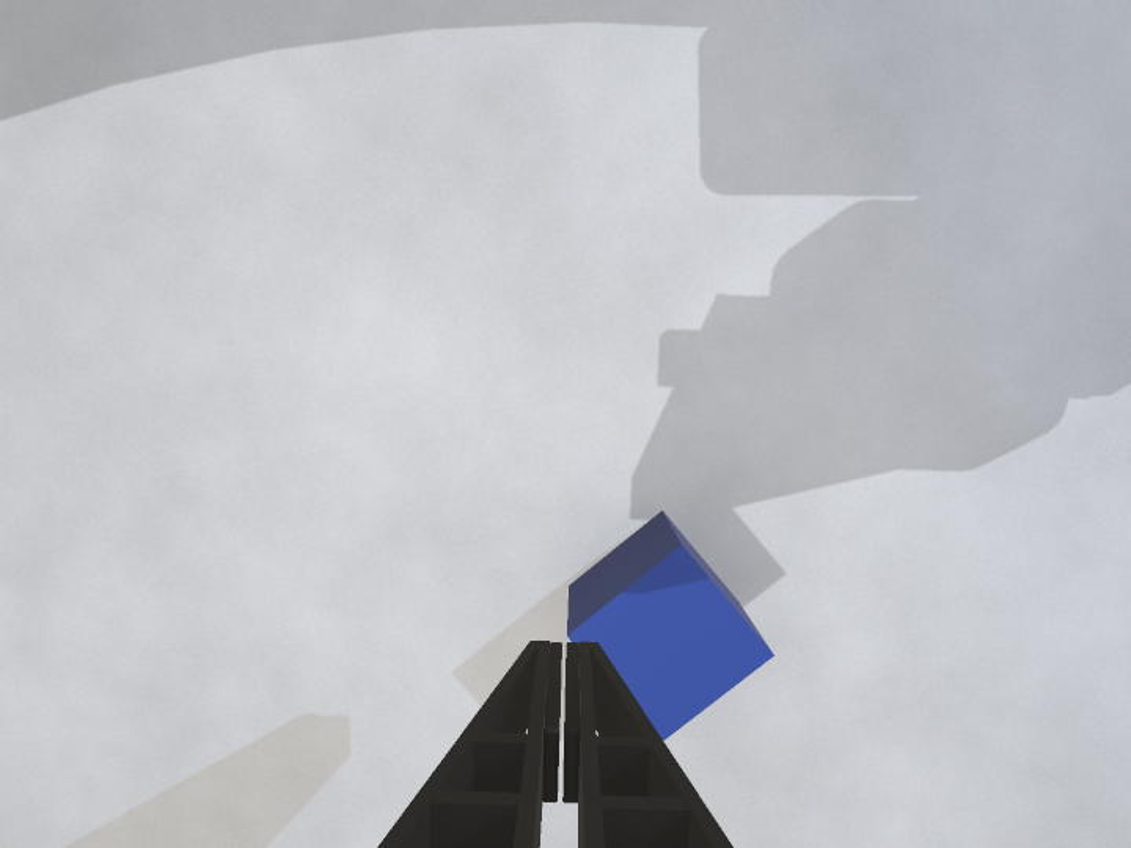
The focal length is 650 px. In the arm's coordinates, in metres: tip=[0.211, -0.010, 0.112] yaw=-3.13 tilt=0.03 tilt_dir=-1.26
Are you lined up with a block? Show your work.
Block: pixel (665, 624)
Where the gripper would land: (568, 558)
Gap right in the image ≈ 0.021 m
Gap up in the image ≈ -0.003 m
Image right, in the arm's axes = (cos(yaw), sin(yaw)) = (cos(-3.13), sin(-3.13)) = (-1.000, -0.012)
Image up, in the arm's axes = (-sin(yaw), cos(yaw)) = (0.012, -1.000)
Move = gap right × image right + gap up × image up = 0.021 × (-1.000, -0.012) + (-0.003) × (0.012, -1.000) = (-0.021, 0.003) m
Goal = tip + move = (0.211, -0.010) + (-0.021, 0.003) = (0.190, -0.007) m
Distance to move = √((-0.021)² + 0.003²) = 0.021 m
Lined up (within 0.02 m)? 0.021 ≥ 0.02, so no
